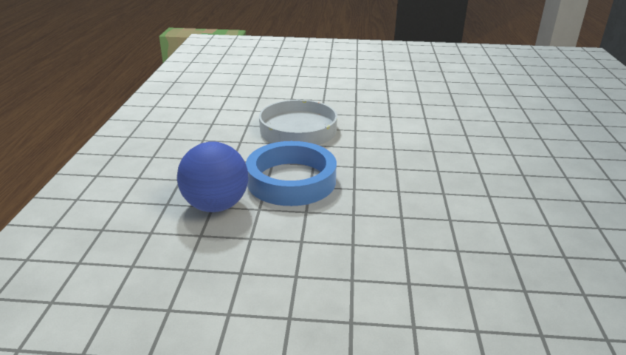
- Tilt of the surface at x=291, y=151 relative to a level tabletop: 90°
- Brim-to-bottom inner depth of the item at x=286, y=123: 0.016 metres
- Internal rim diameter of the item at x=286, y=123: 0.096 metres
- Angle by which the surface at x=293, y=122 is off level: 0°
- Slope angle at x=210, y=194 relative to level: 88°
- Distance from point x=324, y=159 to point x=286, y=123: 0.134 metres
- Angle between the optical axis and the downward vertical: 59°
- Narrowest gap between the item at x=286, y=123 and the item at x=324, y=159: 0.028 metres
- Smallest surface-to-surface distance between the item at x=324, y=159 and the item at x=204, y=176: 0.008 metres
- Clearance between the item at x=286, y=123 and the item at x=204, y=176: 0.110 metres
